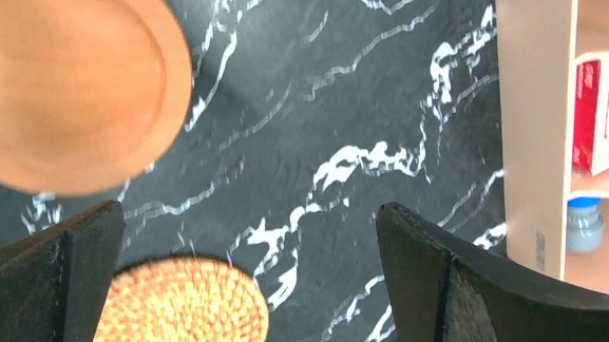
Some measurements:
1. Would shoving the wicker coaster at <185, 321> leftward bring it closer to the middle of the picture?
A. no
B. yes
A.
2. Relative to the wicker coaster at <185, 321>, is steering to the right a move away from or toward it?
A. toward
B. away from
B.
